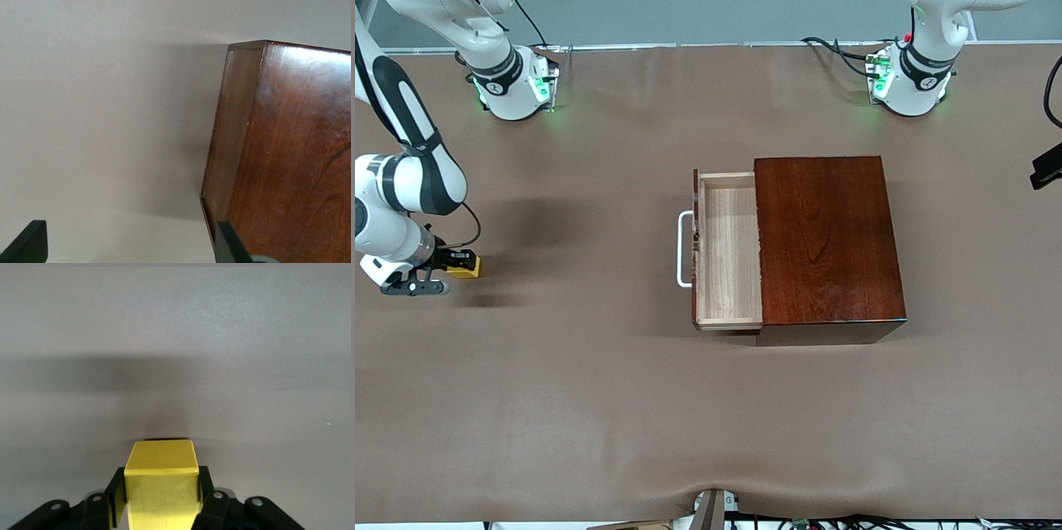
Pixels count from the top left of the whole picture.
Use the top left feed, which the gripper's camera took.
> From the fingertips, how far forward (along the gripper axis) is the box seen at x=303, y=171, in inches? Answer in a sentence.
The approach depth from the fingertips to the box seen at x=303, y=171 is about 10 inches.
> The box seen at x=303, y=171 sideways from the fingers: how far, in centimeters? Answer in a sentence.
To line the gripper up with the box seen at x=303, y=171, it needs to move 23 centimeters right.
